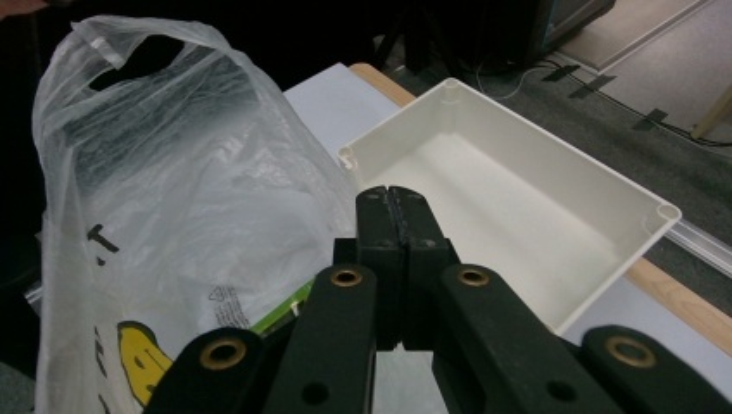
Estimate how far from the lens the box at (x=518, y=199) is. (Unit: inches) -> 18.2 in
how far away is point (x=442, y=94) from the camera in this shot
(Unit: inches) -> 19.5 in
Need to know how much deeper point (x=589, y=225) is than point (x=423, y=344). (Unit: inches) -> 13.4 in
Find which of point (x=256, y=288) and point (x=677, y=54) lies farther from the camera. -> point (x=677, y=54)
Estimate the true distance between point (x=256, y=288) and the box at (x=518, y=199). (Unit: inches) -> 13.1 in
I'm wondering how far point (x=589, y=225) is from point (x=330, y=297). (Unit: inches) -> 17.5 in
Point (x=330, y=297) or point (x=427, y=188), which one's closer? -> point (x=330, y=297)
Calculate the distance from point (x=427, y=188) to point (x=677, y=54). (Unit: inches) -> 69.8 in
